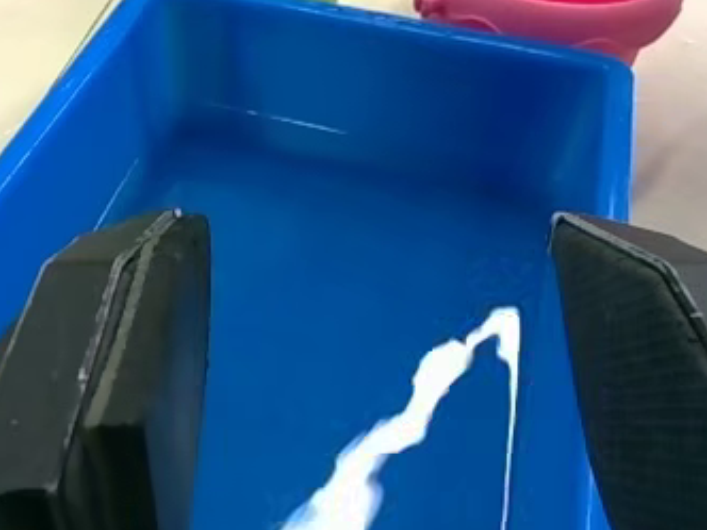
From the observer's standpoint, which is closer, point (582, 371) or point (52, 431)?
point (52, 431)

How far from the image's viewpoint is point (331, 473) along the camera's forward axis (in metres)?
0.25

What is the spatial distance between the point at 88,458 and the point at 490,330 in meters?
0.25

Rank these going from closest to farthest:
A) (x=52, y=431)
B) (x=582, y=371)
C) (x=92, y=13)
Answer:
(x=52, y=431), (x=582, y=371), (x=92, y=13)

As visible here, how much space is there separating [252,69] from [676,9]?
171mm

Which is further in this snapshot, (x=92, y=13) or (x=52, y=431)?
(x=92, y=13)

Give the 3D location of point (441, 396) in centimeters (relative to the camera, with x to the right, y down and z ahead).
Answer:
(2.8, 4.3, 27.0)

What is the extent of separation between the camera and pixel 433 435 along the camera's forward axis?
0.26 meters

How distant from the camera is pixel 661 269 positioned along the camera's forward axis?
0.243 feet

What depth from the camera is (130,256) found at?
0.07 m

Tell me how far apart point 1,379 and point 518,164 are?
0.936 ft

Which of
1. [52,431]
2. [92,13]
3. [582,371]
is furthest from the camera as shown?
[92,13]

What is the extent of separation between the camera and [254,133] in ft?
1.13

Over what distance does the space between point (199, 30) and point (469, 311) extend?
5.87 inches

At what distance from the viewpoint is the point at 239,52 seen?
32.6cm

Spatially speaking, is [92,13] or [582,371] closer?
[582,371]

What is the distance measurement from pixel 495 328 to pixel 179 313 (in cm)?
23.1

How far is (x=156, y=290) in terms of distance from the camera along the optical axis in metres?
0.07

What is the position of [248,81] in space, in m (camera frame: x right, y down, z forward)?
(-0.042, -0.072, 0.333)

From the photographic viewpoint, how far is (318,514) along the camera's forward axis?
0.24 metres

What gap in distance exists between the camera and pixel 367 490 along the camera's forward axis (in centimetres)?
24.4

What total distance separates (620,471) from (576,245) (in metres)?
0.03

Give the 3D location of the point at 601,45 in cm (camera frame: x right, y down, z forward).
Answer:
(9.4, -8.3, 32.3)
